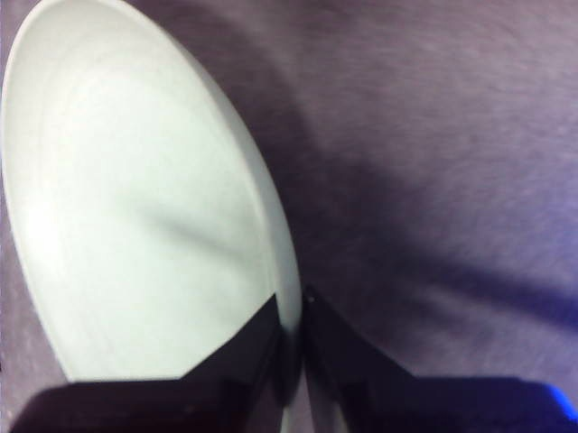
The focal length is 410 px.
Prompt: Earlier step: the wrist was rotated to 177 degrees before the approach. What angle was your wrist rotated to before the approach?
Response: My wrist was rotated to 177 degrees.

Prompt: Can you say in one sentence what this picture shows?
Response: A pale, whitish plate-like object is held at its edge by dark gripper fingers above a dark greyish-purple surface.

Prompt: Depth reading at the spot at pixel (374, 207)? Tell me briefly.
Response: The spot at pixel (374, 207) sits 143 millimetres from the camera.

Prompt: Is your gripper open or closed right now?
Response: Closed on the pale object's rim

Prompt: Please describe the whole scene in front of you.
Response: A pale, plate-like object with a smooth curved rim fills much of the left side of the view, and my dark gripper fingers meet at its edge near the bottom. Behind it is a dark greyish-purple surface with shadows falling across it. There is a patch of bright blue at the right edge.

